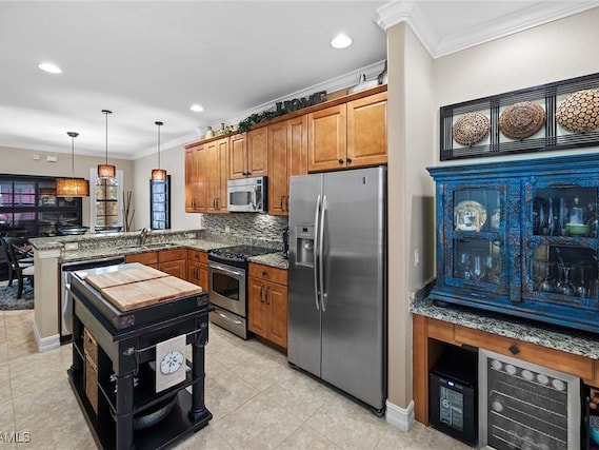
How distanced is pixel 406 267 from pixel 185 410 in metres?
1.91

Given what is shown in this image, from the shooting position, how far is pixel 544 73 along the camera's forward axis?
2065 mm

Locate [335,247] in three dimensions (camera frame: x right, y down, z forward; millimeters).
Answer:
(288, 179, 2363)

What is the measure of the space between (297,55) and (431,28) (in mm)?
1115

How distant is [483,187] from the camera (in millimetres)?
1972

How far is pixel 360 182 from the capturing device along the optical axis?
2209mm

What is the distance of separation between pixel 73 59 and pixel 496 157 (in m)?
3.84

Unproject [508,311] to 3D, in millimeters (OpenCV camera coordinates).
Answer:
(1317, 544, 1856)

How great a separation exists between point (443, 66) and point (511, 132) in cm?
79

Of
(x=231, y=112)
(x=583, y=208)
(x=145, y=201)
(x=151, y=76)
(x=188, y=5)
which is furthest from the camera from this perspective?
(x=145, y=201)

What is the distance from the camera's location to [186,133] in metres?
5.52

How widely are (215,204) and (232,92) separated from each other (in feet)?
5.12

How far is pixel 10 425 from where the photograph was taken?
2.02 metres

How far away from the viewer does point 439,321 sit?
2032 mm

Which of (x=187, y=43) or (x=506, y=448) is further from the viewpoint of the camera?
(x=187, y=43)

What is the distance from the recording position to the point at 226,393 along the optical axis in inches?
94.8

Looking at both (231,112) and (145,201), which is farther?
(145,201)

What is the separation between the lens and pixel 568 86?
77.6 inches

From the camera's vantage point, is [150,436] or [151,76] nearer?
[150,436]

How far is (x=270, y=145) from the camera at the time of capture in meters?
3.40

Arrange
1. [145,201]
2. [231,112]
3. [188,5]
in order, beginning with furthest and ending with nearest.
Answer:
[145,201]
[231,112]
[188,5]

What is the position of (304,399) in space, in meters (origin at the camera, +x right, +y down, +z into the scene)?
(0.04, 1.41, 2.34)

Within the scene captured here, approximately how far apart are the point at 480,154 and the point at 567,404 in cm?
169
